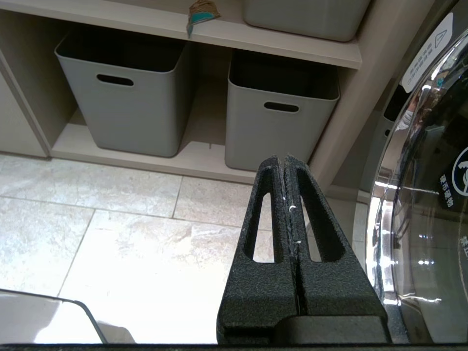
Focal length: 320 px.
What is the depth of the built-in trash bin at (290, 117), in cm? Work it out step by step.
Physical size ≈ 23.6 cm
Opposite edges: (227, 107), (325, 123)
Apparent size = sqrt((325 - 227)^2 + (123 - 107)^2) = 99 px
Depth = focal length * physical size / apparent size = 320 * 23.6 / 99 = 76.3 cm
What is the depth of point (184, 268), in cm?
76.8
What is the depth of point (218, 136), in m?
1.004
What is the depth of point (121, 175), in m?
0.905
